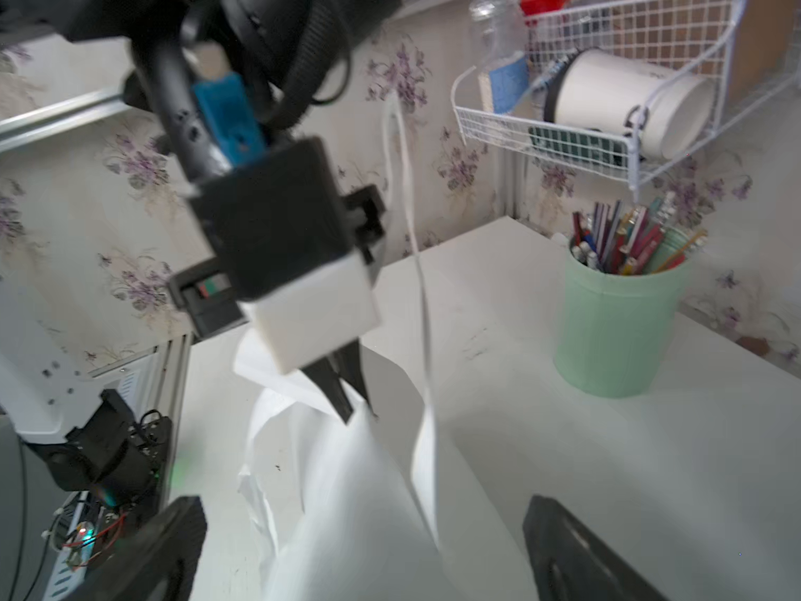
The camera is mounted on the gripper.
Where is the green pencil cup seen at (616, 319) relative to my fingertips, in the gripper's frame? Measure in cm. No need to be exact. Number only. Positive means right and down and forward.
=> 25, 7, 25
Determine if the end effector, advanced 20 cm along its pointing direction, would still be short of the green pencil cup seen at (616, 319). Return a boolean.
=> True
